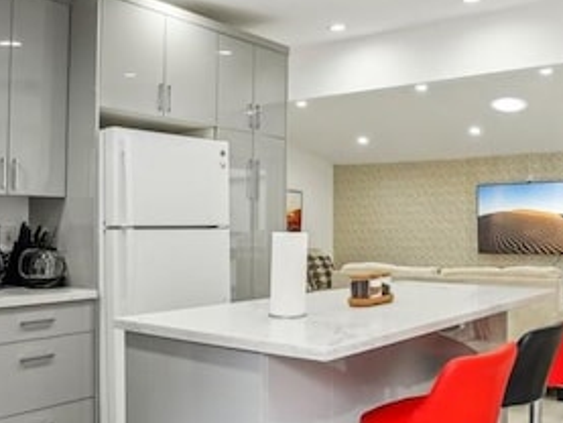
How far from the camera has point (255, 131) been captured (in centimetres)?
444

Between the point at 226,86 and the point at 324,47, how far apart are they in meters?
1.19

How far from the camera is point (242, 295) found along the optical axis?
4.28 meters

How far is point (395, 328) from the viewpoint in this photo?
2.06m

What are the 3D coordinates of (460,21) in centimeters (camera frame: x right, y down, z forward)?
(117, -124, 440)

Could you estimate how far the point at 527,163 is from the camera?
757cm

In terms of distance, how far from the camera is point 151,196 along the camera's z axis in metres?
3.66

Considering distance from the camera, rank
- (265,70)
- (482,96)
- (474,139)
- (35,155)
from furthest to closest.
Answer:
1. (474,139)
2. (482,96)
3. (265,70)
4. (35,155)

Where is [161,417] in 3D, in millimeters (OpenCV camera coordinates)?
(-383, 681, 2301)

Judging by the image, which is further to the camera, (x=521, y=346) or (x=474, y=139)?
(x=474, y=139)

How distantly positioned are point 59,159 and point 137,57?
2.21ft

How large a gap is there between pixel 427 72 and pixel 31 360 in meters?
2.94

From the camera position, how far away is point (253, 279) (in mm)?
4360

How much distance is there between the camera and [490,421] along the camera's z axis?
2.03 metres

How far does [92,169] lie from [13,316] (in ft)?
2.63

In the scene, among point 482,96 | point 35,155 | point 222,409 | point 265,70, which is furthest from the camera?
point 482,96

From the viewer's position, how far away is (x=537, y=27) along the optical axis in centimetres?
405

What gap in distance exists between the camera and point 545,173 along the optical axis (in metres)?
7.43

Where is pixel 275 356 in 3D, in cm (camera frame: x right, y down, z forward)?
(-1, 43, 201)

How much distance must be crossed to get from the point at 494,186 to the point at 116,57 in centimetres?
521

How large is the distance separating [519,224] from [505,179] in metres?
0.57

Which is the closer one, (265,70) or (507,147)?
(265,70)

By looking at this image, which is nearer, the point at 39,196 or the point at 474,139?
the point at 39,196
